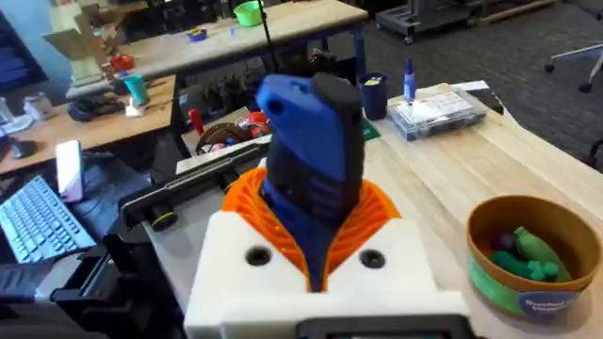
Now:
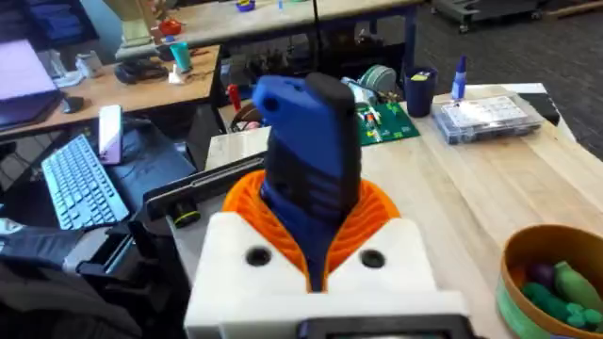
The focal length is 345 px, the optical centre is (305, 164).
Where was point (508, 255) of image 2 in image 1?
[471, 229]
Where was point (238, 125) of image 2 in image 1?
[203, 148]
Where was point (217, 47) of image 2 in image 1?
[172, 77]
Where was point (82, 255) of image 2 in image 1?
[55, 284]
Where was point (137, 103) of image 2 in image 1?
[94, 139]
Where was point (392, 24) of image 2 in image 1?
[342, 41]
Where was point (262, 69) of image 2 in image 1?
[221, 95]
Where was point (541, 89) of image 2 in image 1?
[484, 86]
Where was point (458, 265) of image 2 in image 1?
[430, 248]
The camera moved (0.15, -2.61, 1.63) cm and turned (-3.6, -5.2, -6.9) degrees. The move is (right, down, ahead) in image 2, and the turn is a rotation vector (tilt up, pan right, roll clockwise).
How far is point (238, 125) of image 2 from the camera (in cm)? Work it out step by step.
In image 1: (203, 148)
Lens distortion: small
Without the rotation = (203, 148) rotated by (3.6, 5.2, 6.9) degrees = (240, 117)
Disparity in y = 117 - 125 = -8 px, too small to triangulate
Depth ≈ 108.4 cm
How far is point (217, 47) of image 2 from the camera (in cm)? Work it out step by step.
In image 1: (172, 77)
Lens distortion: small
Without the rotation = (172, 77) rotated by (3.6, 5.2, 6.9) degrees = (217, 43)
Disparity in y = 43 - 47 = -4 px, too small to triangulate
Depth ≈ 182.9 cm
